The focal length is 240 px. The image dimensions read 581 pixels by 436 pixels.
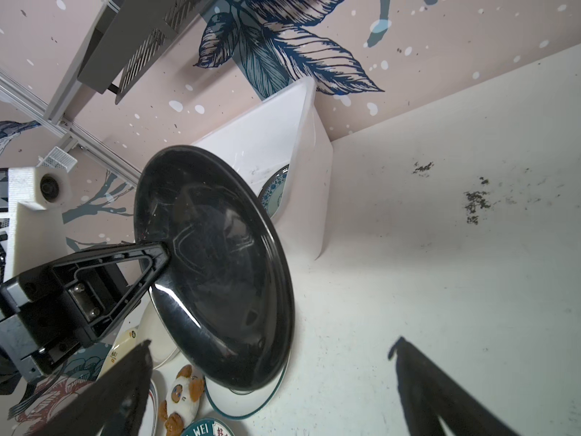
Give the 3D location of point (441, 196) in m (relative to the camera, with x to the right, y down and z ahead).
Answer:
(0.208, -0.028, 0.355)

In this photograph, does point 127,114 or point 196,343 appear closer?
point 196,343

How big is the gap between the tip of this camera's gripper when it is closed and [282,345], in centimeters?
3.1

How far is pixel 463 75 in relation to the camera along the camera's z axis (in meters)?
0.429

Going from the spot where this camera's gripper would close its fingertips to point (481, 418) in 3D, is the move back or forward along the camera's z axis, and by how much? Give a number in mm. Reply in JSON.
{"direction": "back", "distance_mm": 30}

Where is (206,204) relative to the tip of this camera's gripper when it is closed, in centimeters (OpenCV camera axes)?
(-4.8, -5.8, 6.2)

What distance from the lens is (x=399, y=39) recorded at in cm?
40.6

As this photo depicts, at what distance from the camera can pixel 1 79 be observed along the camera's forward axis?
55.2 cm

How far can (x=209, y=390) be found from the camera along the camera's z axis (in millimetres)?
386

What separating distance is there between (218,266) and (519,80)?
49.2 cm

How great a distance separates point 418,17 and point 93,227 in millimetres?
905

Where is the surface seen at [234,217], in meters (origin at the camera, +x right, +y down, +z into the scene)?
(-0.034, -0.001, 0.144)

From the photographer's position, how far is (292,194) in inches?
12.44

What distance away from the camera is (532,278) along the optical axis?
262mm

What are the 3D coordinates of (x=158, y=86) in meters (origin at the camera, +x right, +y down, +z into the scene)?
(-0.310, -0.287, 0.546)

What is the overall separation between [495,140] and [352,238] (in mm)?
229

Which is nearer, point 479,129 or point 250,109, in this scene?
point 479,129

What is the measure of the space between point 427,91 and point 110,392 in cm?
55.7

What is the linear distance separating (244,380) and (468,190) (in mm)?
348

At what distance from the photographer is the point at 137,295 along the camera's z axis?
0.186 m

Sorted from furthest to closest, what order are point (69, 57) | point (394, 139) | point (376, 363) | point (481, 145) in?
point (69, 57) → point (394, 139) → point (481, 145) → point (376, 363)

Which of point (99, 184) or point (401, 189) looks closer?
point (401, 189)

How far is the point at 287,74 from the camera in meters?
0.480

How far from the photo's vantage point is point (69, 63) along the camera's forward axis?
0.518 m

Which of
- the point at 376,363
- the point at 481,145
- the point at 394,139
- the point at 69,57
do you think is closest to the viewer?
the point at 376,363

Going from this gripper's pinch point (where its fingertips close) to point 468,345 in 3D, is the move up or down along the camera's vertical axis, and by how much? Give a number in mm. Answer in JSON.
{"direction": "down", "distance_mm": 71}

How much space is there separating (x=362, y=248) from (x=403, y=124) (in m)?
0.240
